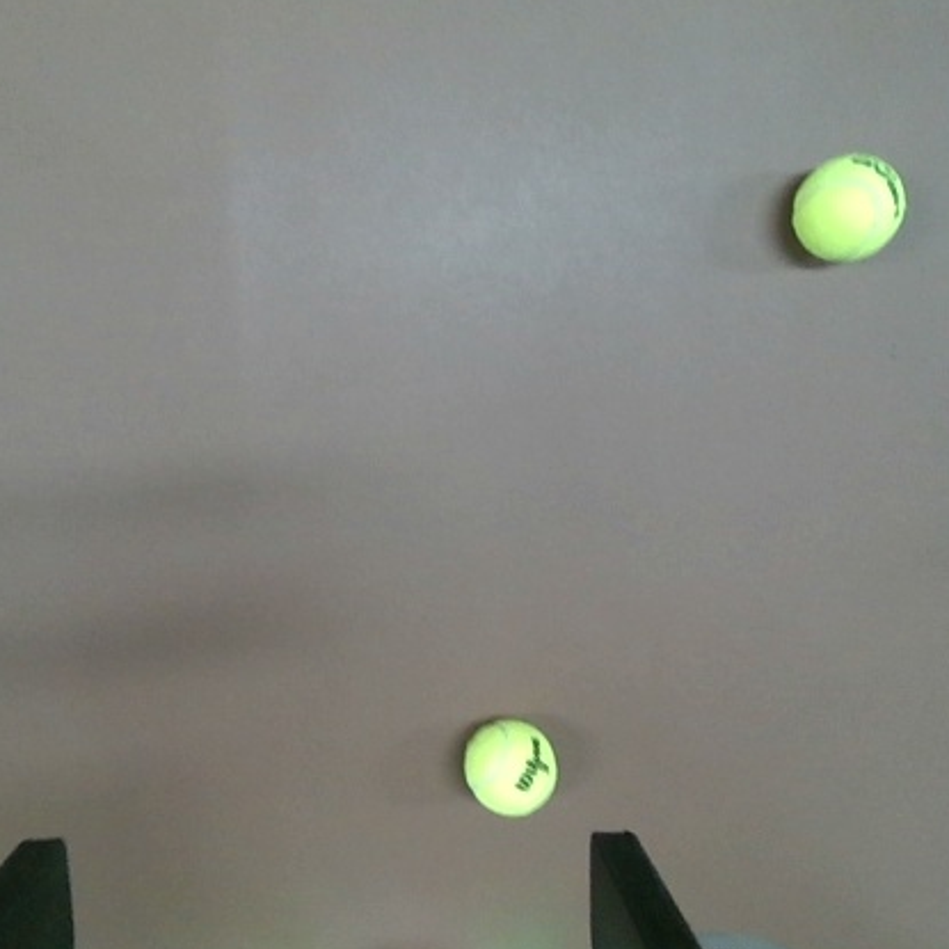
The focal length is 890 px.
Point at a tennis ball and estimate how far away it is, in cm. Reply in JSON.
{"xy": [849, 211], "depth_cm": 56.0}
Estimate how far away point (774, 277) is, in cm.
62.3
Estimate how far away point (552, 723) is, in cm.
69.3
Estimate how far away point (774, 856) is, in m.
0.73
